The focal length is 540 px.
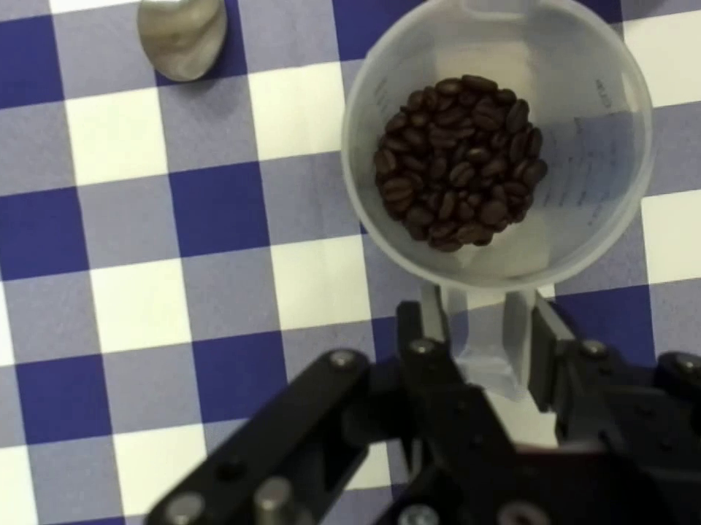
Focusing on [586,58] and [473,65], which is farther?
[473,65]

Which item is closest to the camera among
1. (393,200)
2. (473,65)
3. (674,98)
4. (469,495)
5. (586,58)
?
(469,495)

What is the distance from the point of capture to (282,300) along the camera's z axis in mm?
263

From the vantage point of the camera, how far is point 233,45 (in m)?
0.257

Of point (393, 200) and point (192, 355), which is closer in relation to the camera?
point (393, 200)

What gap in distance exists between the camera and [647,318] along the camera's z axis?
0.250 m

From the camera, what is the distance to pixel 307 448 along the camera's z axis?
0.320 feet

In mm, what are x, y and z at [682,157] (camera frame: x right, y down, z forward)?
(156, -50, 244)

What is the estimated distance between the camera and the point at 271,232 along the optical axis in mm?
262

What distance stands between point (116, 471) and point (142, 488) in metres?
0.015

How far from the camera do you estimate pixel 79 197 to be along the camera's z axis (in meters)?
0.268

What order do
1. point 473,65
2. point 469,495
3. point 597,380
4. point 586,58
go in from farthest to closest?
1. point 473,65
2. point 586,58
3. point 597,380
4. point 469,495

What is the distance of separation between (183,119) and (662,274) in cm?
24.0

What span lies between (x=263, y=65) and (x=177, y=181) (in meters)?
0.069

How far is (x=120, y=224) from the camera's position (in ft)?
0.876

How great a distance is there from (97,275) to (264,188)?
9.3cm

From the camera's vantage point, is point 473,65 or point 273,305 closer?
point 473,65

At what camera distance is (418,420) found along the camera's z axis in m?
0.105

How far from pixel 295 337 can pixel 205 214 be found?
74 mm

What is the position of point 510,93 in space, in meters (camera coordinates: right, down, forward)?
(0.055, -0.059, 0.184)

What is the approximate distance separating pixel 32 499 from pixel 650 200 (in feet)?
1.110

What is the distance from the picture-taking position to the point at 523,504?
7.4 centimetres

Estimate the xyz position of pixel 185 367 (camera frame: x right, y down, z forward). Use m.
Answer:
(-0.081, 0.052, 0.269)
